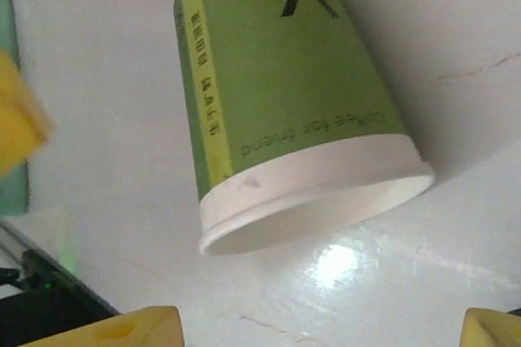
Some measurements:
Which side should the gripper move toward to decrease its distance from the cup? Answer: left
Looking at the photo, should the gripper move up or down to increase its distance from the cup? Answer: down
